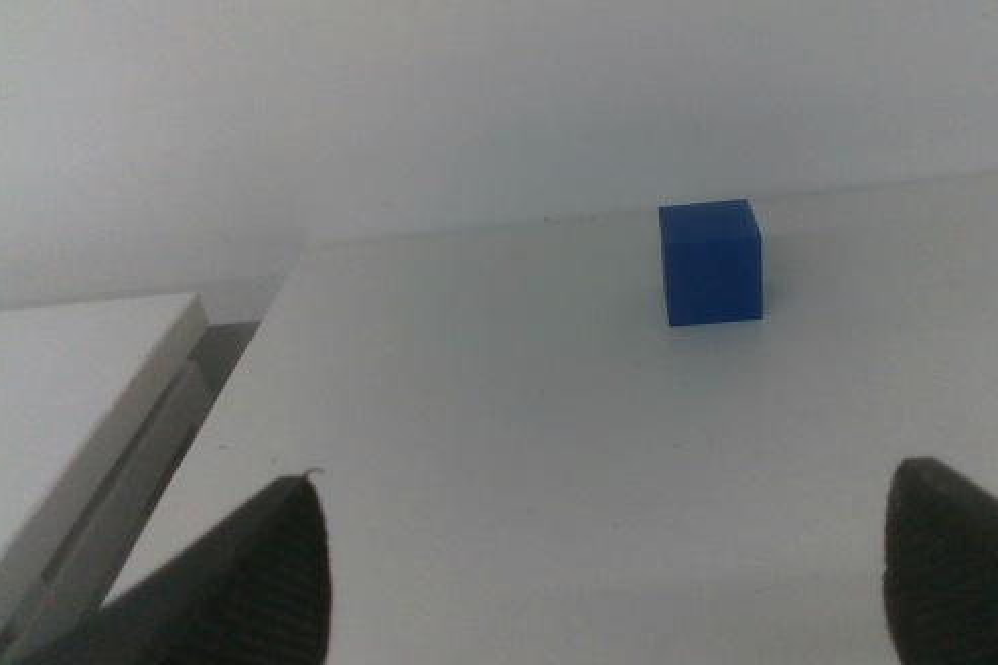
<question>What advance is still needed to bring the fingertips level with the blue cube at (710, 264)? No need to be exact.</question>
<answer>36 centimetres.</answer>
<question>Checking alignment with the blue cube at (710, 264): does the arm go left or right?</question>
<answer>Right.</answer>
